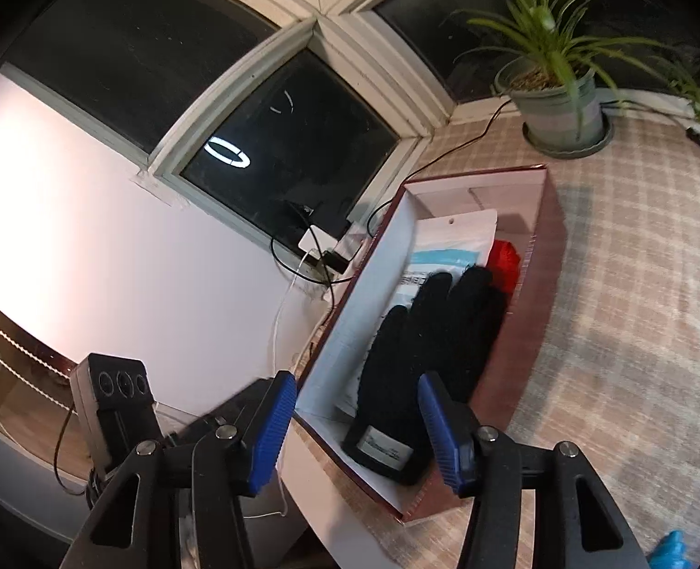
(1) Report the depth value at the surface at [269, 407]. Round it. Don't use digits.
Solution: nine centimetres
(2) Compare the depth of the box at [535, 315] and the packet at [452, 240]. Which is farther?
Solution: the packet
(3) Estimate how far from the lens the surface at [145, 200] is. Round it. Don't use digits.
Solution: thirty-one centimetres
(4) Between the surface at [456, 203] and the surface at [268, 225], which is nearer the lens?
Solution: the surface at [456, 203]
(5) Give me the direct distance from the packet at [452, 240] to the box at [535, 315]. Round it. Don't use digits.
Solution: twelve centimetres
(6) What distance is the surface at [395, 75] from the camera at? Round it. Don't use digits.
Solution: forty-six centimetres
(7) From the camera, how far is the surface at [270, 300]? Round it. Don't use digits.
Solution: forty-four centimetres
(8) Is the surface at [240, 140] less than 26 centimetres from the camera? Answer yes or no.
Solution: no
